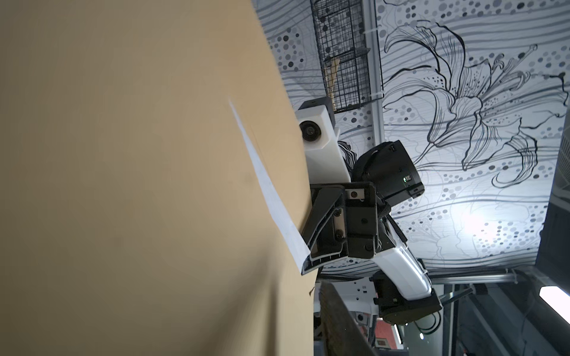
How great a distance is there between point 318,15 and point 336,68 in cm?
19.0

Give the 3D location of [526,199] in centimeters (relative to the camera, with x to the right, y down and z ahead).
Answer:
(75.4, 6.1, 63.4)

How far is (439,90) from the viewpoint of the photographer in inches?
23.04

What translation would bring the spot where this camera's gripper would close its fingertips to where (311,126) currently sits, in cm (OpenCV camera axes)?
(2.0, -9.4, 8.4)

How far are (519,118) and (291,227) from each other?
32.15 inches

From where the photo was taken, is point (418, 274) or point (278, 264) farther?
point (418, 274)

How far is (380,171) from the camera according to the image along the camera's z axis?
0.248 meters

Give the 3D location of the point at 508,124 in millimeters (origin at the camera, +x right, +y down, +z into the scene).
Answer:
(637, -150, 581)

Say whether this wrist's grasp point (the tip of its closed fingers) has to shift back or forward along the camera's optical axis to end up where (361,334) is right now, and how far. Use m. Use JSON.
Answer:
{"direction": "back", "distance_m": 0.032}

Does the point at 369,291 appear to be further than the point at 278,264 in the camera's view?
Yes

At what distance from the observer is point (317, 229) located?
0.162 metres

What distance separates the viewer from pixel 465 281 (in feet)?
2.497

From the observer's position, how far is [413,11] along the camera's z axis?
1.759 ft

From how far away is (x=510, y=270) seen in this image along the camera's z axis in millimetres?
727

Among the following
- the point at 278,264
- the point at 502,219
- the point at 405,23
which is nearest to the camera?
the point at 278,264

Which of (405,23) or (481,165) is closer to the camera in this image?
(405,23)

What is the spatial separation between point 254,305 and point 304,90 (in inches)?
25.66

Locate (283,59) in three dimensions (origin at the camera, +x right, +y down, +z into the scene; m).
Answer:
(-0.015, -0.352, 0.630)

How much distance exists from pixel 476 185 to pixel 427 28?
1.561ft

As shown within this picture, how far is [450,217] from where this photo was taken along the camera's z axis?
0.700 meters

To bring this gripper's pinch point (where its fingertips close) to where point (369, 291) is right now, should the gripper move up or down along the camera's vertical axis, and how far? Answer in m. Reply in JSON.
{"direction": "down", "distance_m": 0.188}

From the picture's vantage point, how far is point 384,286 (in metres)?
0.443

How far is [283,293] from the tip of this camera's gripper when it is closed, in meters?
0.017

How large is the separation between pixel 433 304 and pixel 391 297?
7.4 cm

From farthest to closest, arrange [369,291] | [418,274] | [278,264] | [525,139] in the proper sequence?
[525,139] → [369,291] → [418,274] → [278,264]

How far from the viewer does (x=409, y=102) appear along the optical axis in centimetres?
60.8

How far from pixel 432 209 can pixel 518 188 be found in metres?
0.242
